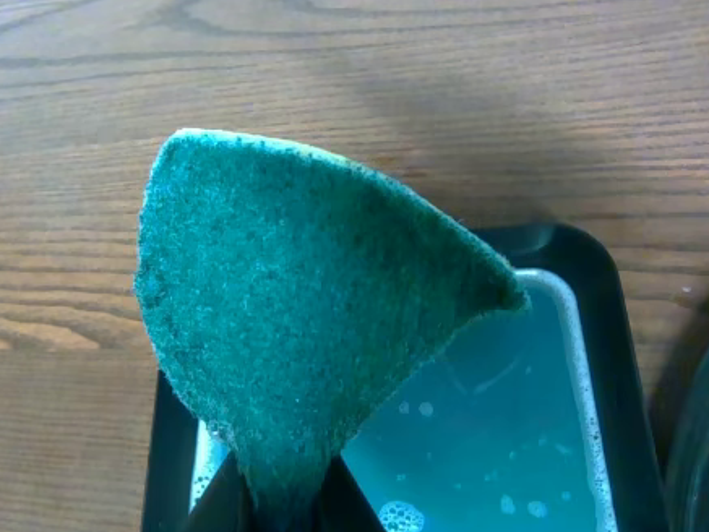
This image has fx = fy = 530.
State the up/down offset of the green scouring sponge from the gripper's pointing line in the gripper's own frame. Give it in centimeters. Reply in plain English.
According to the wrist camera, the green scouring sponge sits relative to the claw's center line at 4 centimetres up.
